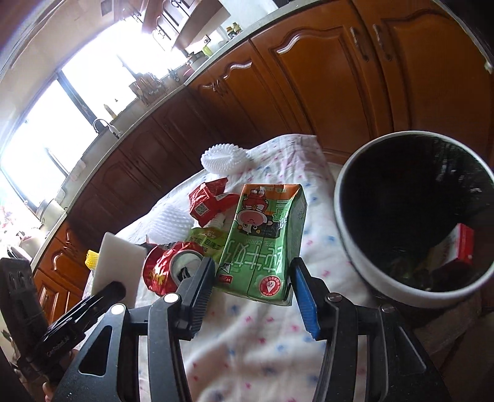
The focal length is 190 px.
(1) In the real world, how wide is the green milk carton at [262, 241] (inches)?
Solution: 2.0
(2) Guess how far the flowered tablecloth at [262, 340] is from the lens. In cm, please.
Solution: 13.9
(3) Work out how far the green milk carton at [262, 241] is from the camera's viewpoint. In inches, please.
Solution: 4.8
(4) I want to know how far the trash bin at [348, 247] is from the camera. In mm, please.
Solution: 137
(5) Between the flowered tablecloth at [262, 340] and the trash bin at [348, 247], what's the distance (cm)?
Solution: 10.8
